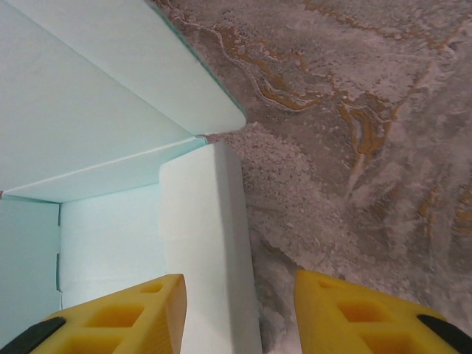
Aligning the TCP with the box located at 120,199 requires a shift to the left.
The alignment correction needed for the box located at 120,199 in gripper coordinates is 7.8 centimetres left and 2.3 centimetres down.
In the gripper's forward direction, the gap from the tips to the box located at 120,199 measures 9.7 centimetres.
